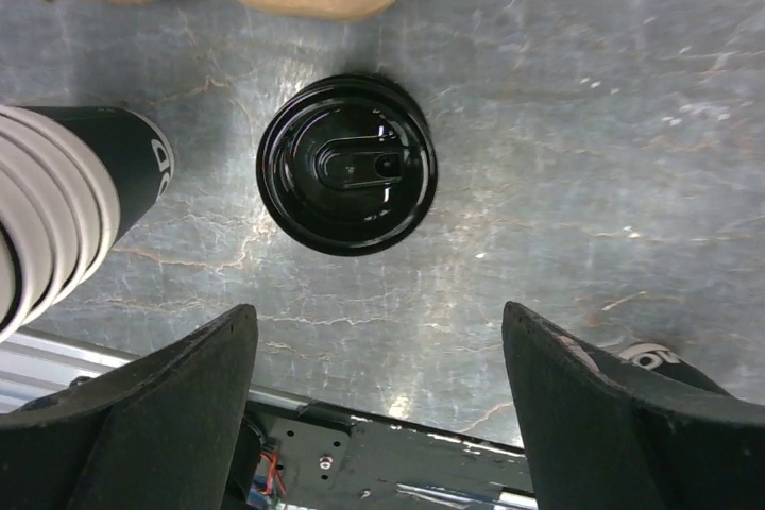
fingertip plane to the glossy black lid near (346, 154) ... 11 cm
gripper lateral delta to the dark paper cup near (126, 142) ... Left: 13 cm
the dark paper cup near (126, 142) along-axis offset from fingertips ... 12 cm
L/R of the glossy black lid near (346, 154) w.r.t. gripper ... Left
